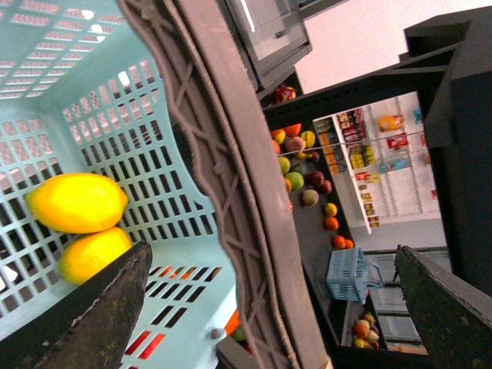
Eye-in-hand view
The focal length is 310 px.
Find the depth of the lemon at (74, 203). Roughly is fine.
12 inches.

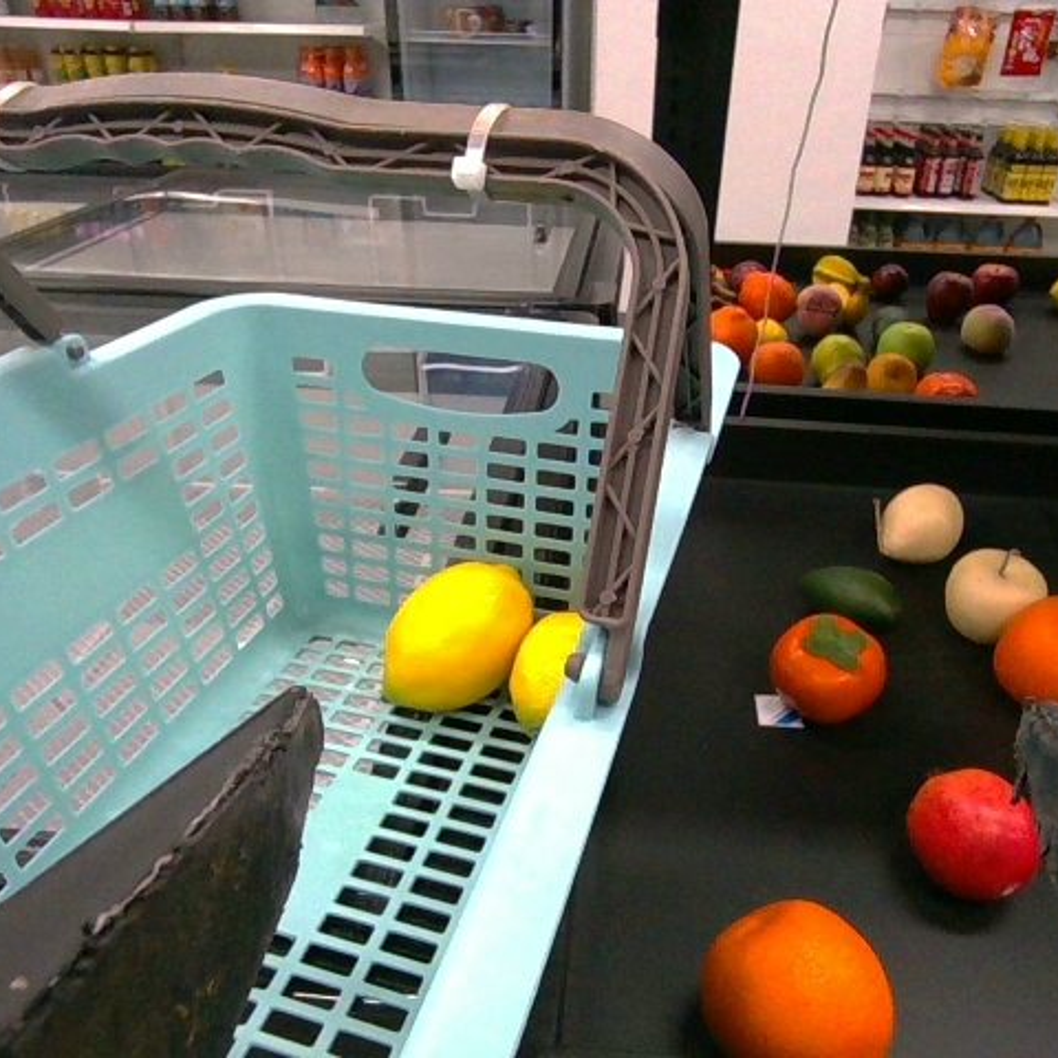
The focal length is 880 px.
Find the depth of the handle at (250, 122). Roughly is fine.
8 inches.

